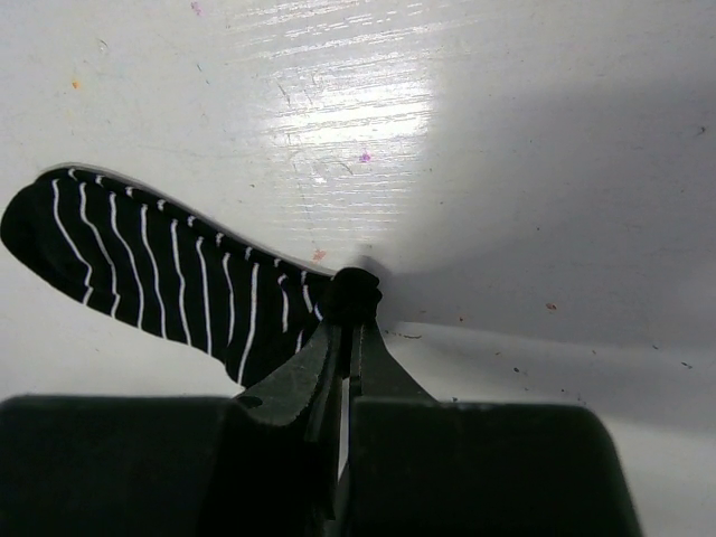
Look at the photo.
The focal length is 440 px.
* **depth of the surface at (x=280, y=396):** 7.7 cm
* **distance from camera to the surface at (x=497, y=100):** 9.5 cm
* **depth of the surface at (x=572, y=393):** 14.4 cm
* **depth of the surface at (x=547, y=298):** 12.3 cm
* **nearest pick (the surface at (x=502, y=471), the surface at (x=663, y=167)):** the surface at (x=502, y=471)
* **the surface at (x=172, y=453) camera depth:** 3.1 cm
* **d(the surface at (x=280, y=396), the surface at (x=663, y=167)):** 9.0 cm
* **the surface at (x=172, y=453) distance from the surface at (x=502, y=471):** 2.3 cm
